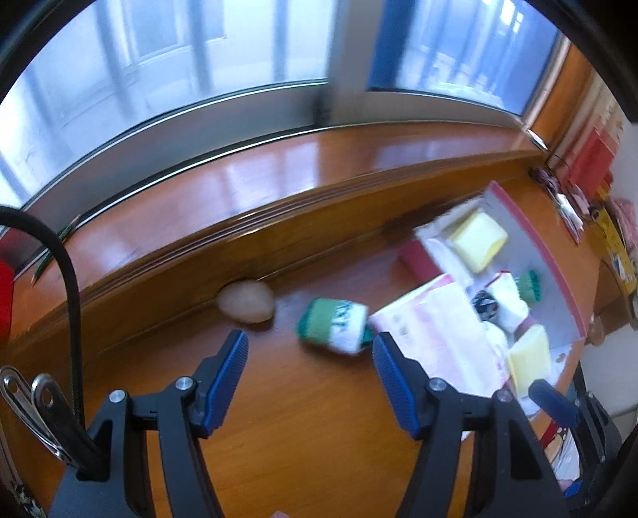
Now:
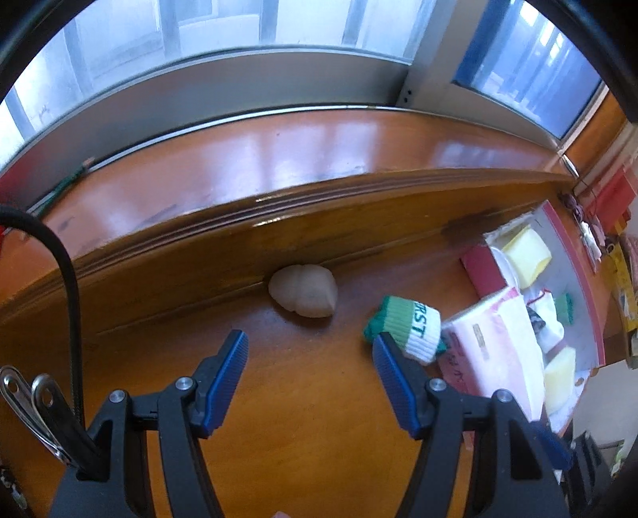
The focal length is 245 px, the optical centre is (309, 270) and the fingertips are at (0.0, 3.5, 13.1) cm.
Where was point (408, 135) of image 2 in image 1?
[336, 149]
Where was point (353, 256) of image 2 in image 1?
[290, 267]
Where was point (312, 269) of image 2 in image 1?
[250, 283]
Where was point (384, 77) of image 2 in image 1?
[302, 102]
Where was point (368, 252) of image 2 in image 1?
[304, 261]
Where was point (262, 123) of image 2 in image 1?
[221, 162]
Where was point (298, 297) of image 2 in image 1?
[239, 308]
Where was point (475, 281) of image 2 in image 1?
[415, 273]
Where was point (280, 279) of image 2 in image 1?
[225, 294]
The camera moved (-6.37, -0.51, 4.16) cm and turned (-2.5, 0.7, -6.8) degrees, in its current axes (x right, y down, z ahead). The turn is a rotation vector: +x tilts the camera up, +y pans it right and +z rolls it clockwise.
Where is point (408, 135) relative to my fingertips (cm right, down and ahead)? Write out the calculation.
In image 1: (336, 149)
Lens distortion: too large to triangulate
Estimated depth ≈ 18.3 cm
Right of the camera ≈ 9.0 cm
Down from the camera ≈ -12.3 cm
From the fingertips = (right, down, depth) - fingertips = (9.0, -12.3, 18.3) - (0.0, 3.5, 13.1) = (9.0, -15.8, 5.2) cm
Between the fingers? no
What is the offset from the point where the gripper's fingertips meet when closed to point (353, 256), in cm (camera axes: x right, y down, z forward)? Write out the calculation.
In image 1: (290, 267)
Lens distortion: small
Without the rotation = (290, 267) rotated by (2.5, -0.7, 6.8) degrees = (288, 254)
Parallax in x = 288 - 353 = -65 px
Pixels from centre = 288 - 309 = -21 px
Depth = (focal length × move right - pixels from centre × move ahead) / parallax = (245 × (-6.37) - (-21) × 4.16) / (-65) = (-1560.65 - (-87.36)) / (-65) = -1473.29 / (-65) = 22.7 cm
Right of the camera = (x - centre x) × depth / focal length = (353 - 309) × 22.7 / 245 = 4.1 cm
Down from the camera = (y - centre y) × depth / focal length = (256 - 270) × 22.7 / 245 = -1.3 cm
From the fingertips = (right, down, depth) - fingertips = (4.1, -1.3, 22.7) - (0.0, 3.5, 13.1) = (4.1, -4.8, 9.6) cm
Between the fingers? no
